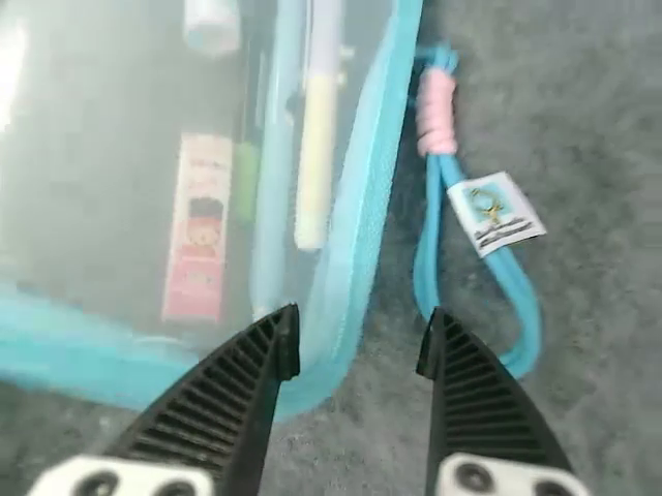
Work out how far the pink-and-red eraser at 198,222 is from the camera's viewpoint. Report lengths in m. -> 0.18 m, roughly.
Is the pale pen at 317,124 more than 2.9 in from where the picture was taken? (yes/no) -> yes
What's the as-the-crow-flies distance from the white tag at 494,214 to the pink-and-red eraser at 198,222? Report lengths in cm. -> I get 12 cm.
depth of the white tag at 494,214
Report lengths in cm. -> Somewhere near 19 cm.
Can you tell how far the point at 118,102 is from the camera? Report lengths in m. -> That's 0.18 m.
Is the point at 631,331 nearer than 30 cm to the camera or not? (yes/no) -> yes
